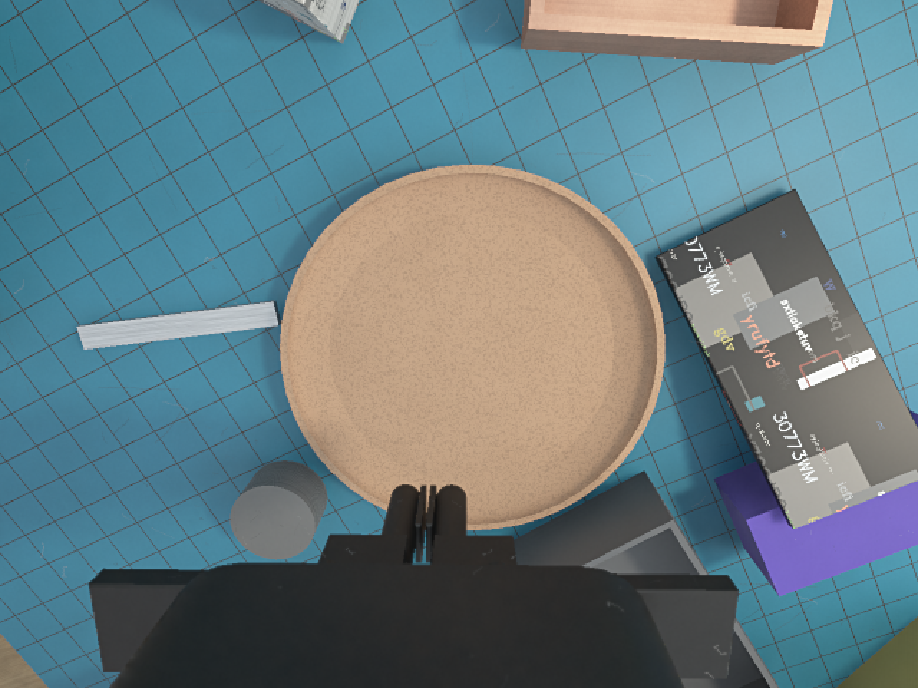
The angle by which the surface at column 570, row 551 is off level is 90°.
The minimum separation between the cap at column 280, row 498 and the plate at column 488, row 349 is 14 mm.
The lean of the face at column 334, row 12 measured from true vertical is 0°.
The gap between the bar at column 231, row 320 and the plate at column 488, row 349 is 8 mm.
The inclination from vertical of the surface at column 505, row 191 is 64°.
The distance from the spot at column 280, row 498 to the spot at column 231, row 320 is 79 mm.
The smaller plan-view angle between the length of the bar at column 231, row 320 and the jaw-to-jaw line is 8°.
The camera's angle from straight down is 17°.
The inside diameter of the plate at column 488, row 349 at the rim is 153 mm.
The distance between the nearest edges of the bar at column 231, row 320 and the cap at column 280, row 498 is 65 mm.
